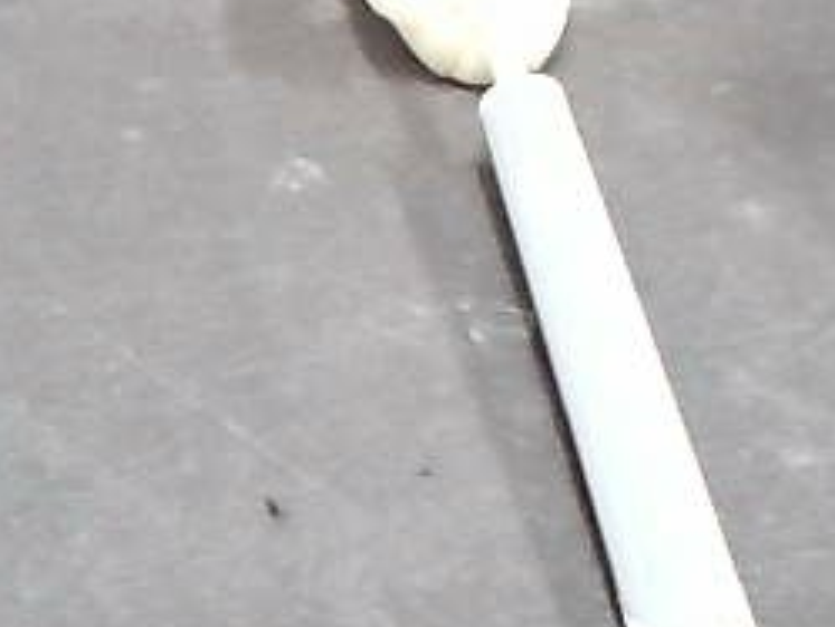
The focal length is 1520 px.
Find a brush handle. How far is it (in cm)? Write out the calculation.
Location: (675, 581)
Opposite edges: (567, 417), (668, 383)
Apparent span = √((668 - 567)² + (417 - 383)²) = 107 px
Actual span ≈ 1.8 cm
Distance = focal length × actual span / apparent span = 1520 × 1.8 / 107 = 25.6 cm
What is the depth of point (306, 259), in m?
0.319
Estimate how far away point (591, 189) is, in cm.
29.9
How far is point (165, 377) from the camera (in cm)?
29.2
